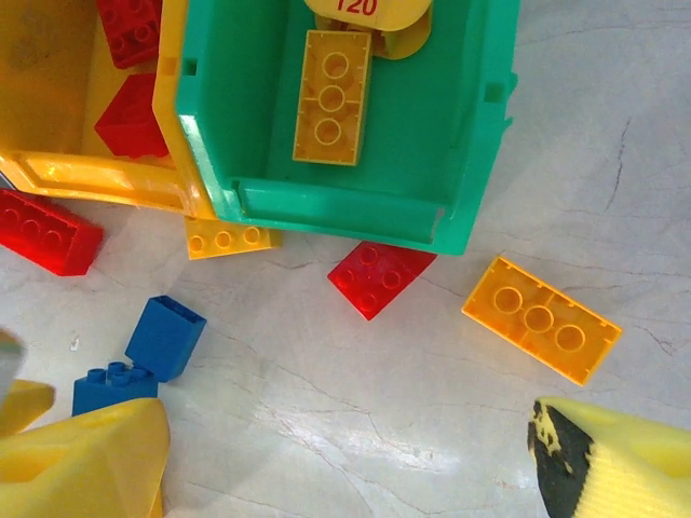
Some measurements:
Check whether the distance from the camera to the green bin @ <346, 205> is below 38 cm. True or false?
true

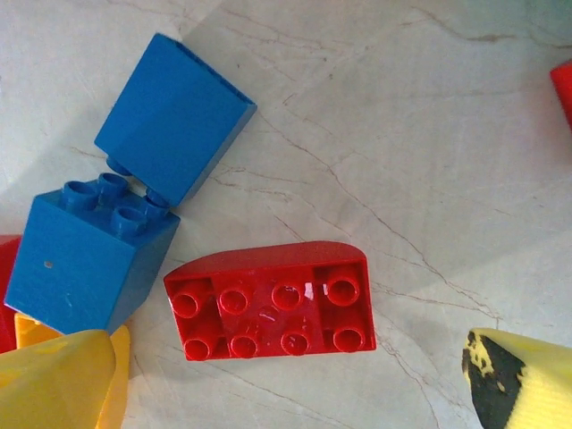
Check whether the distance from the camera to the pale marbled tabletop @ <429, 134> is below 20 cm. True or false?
true

